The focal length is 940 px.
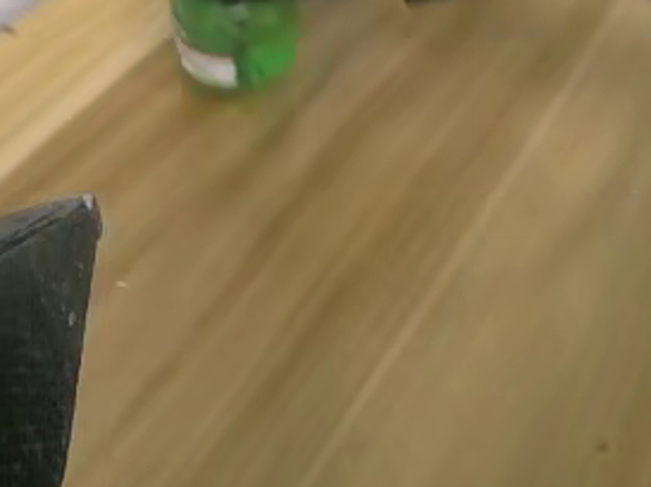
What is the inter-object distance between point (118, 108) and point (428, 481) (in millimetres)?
169

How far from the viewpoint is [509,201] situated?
0.324 meters

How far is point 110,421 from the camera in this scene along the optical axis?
269mm

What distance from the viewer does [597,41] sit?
1.223ft

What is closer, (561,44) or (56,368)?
(56,368)

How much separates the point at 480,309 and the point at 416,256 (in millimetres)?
27

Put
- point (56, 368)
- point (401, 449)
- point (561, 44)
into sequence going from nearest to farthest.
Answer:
1. point (56, 368)
2. point (401, 449)
3. point (561, 44)

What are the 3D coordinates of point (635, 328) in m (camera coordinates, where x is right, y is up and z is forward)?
(0.097, -0.026, 0.295)

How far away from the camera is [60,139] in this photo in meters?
0.328

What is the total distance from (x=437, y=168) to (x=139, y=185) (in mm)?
103

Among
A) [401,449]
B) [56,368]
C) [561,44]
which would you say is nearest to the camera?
[56,368]

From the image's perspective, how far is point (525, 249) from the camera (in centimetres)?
31.1

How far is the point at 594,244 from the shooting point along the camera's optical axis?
31.4cm

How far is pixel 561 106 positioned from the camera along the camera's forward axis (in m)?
0.352

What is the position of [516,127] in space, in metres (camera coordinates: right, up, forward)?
(0.071, 0.043, 0.344)

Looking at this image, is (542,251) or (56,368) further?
(542,251)

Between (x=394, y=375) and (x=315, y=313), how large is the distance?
3.1 cm

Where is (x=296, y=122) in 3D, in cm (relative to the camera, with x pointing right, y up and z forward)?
(-1.0, 4.3, 33.7)

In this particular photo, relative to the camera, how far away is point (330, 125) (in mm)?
337

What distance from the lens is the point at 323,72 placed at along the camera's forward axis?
0.352m

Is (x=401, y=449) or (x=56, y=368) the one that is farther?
(x=401, y=449)

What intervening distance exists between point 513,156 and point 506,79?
3.8 centimetres

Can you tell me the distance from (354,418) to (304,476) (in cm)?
2.2
